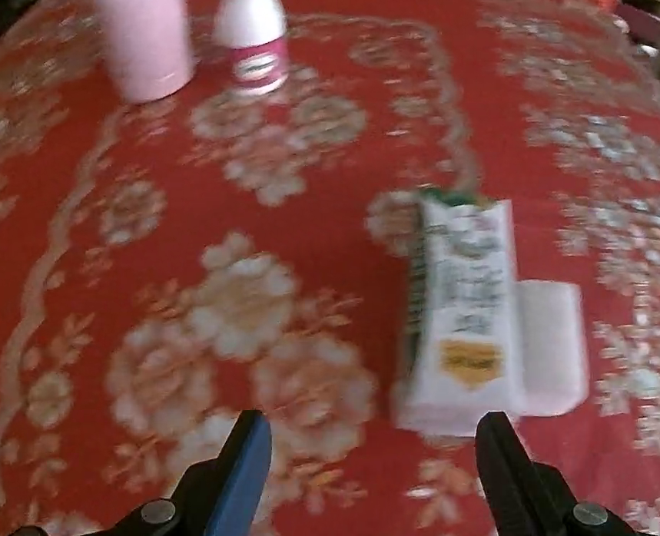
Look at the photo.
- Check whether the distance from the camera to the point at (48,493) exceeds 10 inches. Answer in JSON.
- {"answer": false}
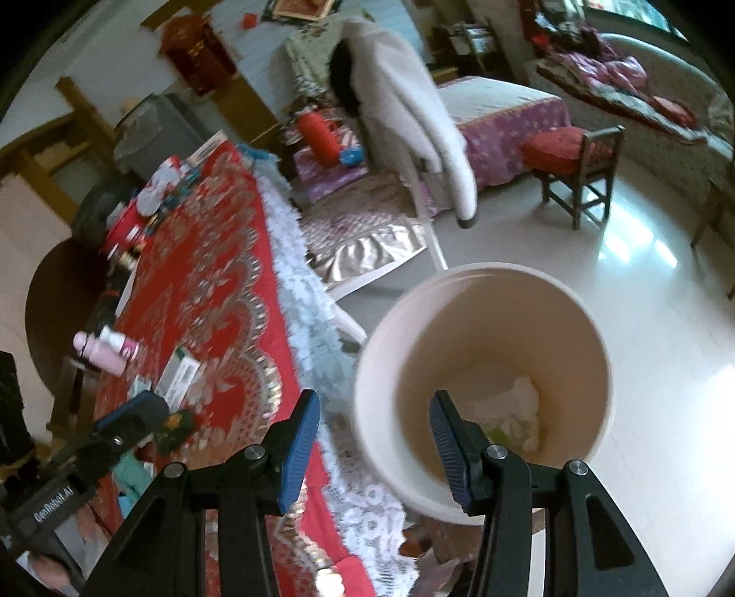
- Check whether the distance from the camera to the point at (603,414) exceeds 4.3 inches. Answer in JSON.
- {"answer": true}
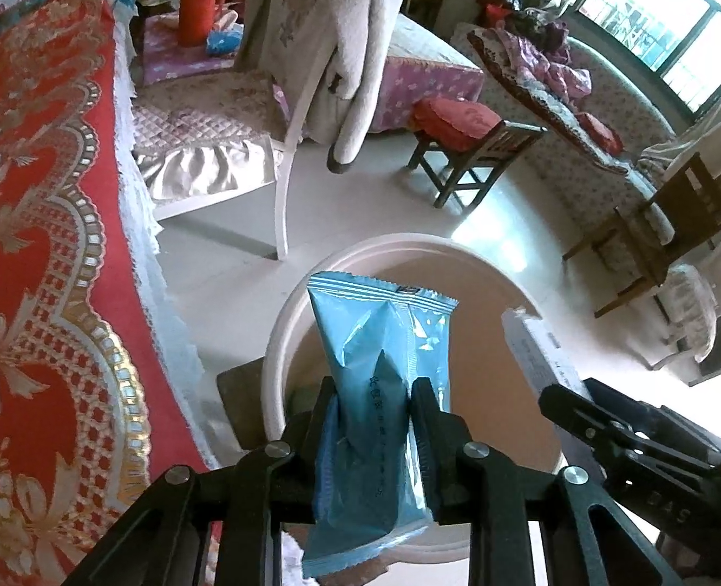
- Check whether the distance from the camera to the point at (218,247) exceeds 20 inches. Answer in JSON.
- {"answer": true}
